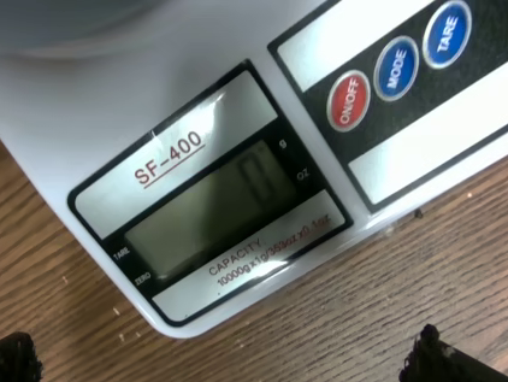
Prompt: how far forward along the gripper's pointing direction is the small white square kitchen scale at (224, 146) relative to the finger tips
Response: Estimated 1.5 in.

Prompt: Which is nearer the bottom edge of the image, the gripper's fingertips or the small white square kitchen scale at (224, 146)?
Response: The gripper's fingertips are closer to the bottom edge than the small white square kitchen scale at (224, 146).

